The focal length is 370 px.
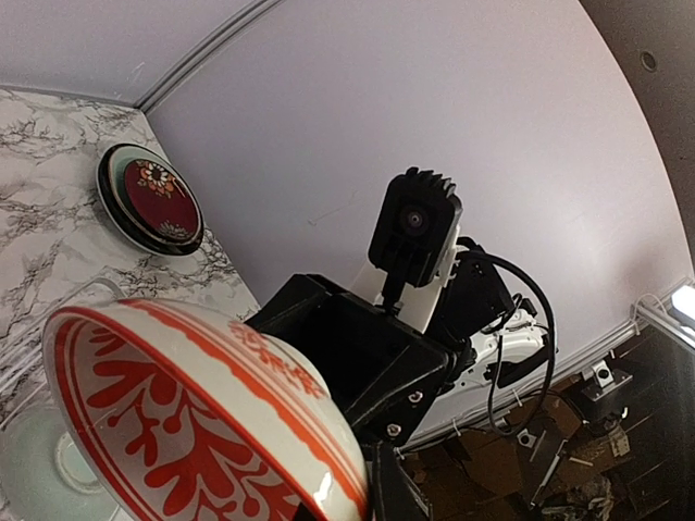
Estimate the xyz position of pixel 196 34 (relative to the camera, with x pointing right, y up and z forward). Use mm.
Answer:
(-307, 457, 604)

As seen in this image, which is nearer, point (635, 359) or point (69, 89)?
point (69, 89)

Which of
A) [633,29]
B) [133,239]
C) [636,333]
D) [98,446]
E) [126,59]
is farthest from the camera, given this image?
[633,29]

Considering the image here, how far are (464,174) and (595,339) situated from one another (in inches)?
19.35

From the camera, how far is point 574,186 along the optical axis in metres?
0.639

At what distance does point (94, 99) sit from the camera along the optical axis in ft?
1.753

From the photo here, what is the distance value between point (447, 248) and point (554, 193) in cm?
60.9

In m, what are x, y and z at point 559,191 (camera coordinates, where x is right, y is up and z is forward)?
(0.426, 0.140, 0.647)

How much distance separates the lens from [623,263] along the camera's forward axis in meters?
0.655

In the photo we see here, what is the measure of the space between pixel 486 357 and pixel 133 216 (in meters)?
0.487

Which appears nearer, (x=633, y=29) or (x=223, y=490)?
(x=223, y=490)

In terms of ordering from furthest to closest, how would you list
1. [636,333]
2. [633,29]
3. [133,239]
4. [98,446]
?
[633,29] > [636,333] > [133,239] > [98,446]

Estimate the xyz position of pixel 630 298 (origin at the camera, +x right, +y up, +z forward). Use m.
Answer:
(0.649, -0.084, 0.668)

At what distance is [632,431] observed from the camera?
2.206 m

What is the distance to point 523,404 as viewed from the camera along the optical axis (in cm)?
74.9

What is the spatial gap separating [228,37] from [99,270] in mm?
548

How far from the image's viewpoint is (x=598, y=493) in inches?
87.96

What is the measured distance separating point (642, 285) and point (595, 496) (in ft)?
9.715

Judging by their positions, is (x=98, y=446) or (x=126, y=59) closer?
(x=98, y=446)

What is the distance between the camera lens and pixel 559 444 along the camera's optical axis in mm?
663

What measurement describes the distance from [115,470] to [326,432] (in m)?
0.086

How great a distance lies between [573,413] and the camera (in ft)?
2.187

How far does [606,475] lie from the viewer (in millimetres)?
2295
